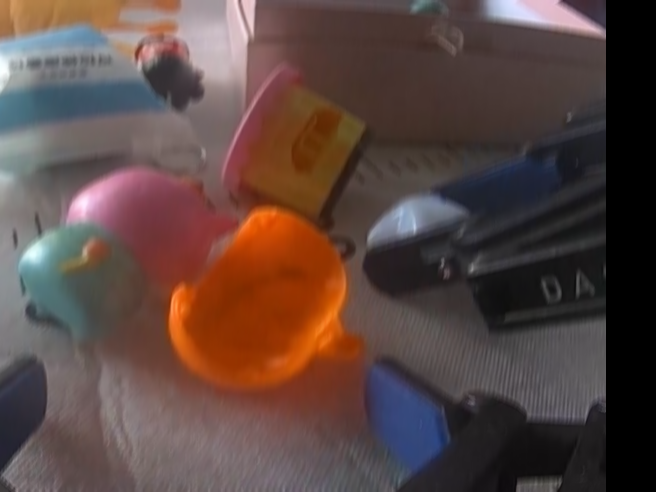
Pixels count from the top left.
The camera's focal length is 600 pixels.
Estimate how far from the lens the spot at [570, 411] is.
6.9 inches

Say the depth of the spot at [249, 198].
9.3 inches

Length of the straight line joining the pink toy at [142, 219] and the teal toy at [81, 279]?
1.1 inches

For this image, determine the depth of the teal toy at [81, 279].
6.4 inches

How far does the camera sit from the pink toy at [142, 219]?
7.1 inches

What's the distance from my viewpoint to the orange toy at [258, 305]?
6.6 inches

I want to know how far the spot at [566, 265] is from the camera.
4.7 inches

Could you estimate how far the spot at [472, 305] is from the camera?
8.3 inches

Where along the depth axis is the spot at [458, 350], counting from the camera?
7.6 inches

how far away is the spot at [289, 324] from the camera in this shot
6.5 inches

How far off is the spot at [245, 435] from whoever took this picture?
6.3 inches

